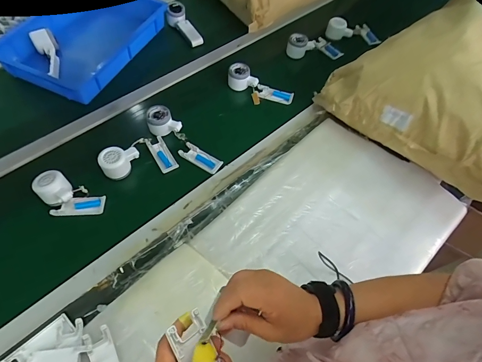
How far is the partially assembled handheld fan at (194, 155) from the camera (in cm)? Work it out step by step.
Opposite edges: (148, 109), (214, 174)
True size ≈ 21.8 cm
Size in the image = √((214 − 148)² + (174 − 109)²) = 93 px
Focal length ≈ 290 px
Depth = focal length × true size ÷ size in the image = 290 × 21.8 ÷ 93 = 68.0 cm
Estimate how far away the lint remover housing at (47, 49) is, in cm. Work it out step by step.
Opposite edges: (34, 30), (58, 78)
True size ≈ 14.4 cm
Size in the image = √((58 − 34)² + (78 − 30)²) = 54 px
Depth = focal length × true size ÷ size in the image = 290 × 14.4 ÷ 54 = 77.3 cm
